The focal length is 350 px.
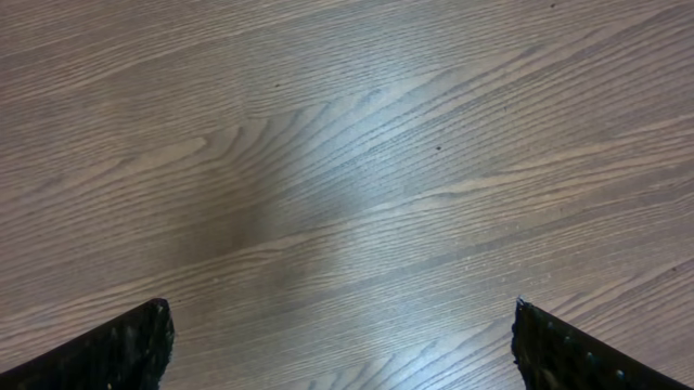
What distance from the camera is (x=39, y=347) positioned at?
1.182 ft

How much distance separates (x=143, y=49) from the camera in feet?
1.15

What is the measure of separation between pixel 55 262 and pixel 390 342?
36.0cm

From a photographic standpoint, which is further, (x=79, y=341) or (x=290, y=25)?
(x=290, y=25)

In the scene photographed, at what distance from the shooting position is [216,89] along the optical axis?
14.10 inches

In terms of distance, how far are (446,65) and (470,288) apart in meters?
0.24

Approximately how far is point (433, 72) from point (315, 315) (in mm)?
290

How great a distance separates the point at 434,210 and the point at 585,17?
270mm

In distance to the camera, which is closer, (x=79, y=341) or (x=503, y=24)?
(x=79, y=341)

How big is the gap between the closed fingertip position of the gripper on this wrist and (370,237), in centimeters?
28.5

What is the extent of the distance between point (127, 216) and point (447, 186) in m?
0.34

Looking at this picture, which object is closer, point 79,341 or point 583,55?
point 79,341

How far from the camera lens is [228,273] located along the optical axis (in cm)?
37.0

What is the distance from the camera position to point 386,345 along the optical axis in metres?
0.39

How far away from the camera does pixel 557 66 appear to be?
384 millimetres

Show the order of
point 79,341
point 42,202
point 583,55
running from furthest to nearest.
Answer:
point 583,55 → point 42,202 → point 79,341

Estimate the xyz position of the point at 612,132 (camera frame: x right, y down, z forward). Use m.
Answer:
(0.297, -0.071, 0.394)

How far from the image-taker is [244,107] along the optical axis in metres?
0.36

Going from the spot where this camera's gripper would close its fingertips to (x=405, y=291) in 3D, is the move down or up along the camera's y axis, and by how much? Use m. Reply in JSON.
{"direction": "down", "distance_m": 0.072}

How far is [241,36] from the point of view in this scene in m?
0.36

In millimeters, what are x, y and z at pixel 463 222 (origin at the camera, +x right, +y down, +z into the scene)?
(126, 30, 387)

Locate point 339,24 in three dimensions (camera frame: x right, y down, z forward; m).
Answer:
(-0.009, -0.177, 0.364)

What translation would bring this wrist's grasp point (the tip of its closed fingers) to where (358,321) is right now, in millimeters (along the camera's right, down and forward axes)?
(12, 104, 289)

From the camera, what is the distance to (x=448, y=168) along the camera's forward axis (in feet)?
1.25

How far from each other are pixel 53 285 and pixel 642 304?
0.65 meters

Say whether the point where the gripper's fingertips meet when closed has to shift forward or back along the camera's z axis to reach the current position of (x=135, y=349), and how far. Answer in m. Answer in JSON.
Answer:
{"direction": "back", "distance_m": 0.017}

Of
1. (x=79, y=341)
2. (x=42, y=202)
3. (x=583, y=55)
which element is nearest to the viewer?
(x=79, y=341)
